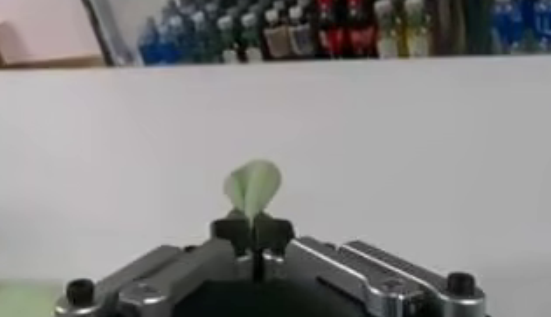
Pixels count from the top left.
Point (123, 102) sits 66.1 centimetres from the camera.
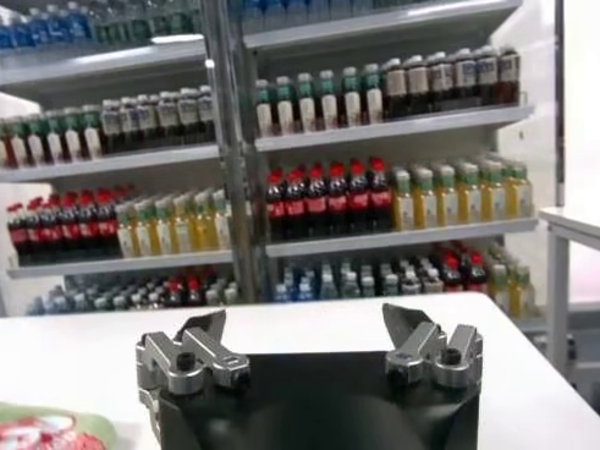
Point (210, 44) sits 120.6 centimetres from the camera.
